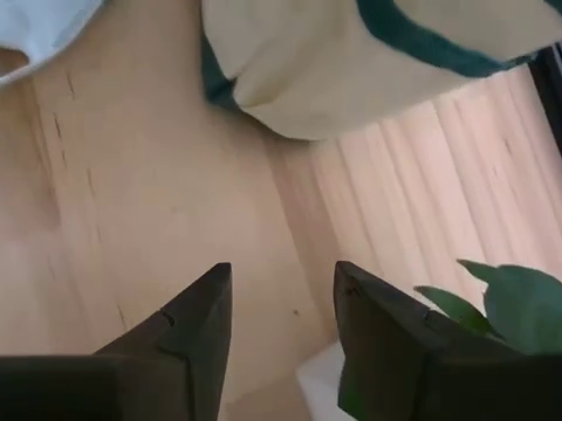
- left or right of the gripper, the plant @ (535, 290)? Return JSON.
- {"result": "right"}
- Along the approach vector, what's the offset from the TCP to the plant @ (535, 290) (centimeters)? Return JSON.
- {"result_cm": 2.8}
